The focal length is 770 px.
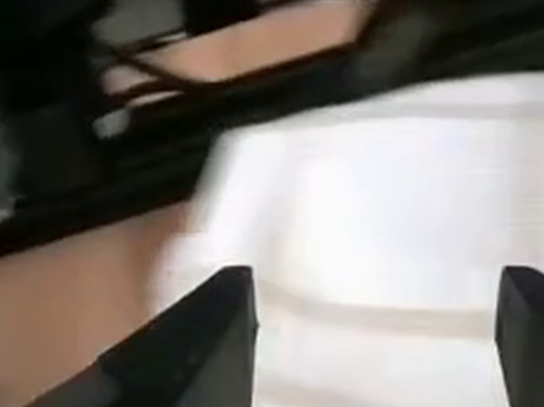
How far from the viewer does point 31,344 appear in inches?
13.16

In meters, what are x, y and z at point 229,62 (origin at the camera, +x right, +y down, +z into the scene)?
(-0.026, -0.086, 0.462)

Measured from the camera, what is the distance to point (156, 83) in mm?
415

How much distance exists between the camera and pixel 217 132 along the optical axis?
0.387 m

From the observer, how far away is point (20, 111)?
347mm

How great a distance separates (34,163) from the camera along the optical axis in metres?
0.364

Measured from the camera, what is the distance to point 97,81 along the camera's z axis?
36.4 cm

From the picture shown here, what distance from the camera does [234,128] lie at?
38.5 centimetres

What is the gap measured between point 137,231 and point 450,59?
183 millimetres

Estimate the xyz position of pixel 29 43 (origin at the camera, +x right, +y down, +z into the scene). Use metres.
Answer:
(-0.103, -0.068, 0.324)

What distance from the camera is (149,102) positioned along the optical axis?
0.408m

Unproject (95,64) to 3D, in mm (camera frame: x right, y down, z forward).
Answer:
(-83, -65, 358)

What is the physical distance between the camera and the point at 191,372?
2.88 inches
